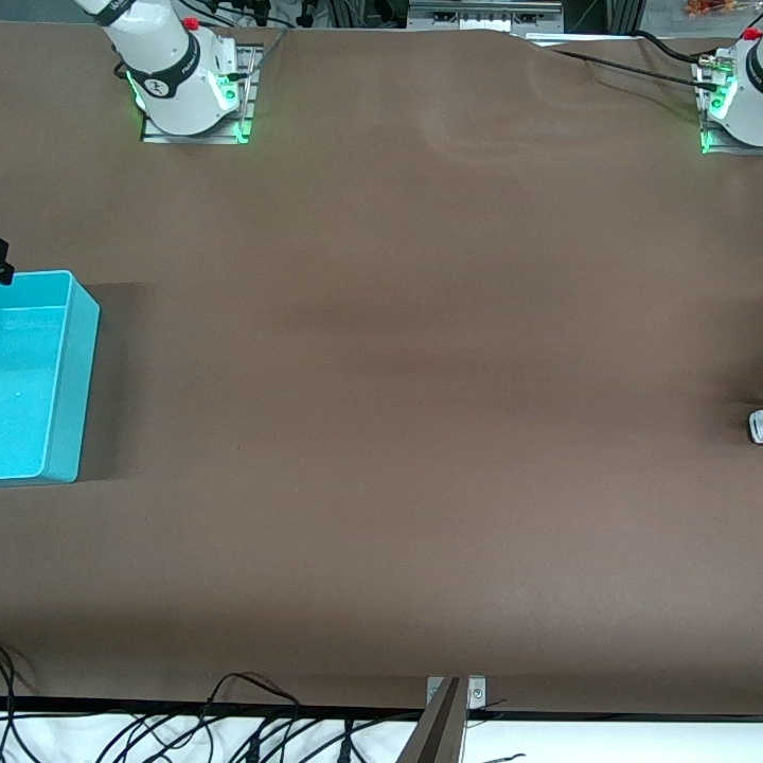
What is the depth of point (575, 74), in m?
1.28
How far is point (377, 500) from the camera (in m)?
1.04
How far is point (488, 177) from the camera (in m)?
1.21
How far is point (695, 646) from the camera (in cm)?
97.9
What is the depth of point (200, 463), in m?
1.06
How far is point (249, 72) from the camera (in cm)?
130.0
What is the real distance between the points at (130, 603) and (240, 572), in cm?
15.8
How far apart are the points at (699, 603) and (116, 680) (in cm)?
83.2
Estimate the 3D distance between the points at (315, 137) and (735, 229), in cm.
76.2
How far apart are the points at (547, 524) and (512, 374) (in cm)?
24.1
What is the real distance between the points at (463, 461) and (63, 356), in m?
0.62
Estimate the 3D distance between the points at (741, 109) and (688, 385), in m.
0.51
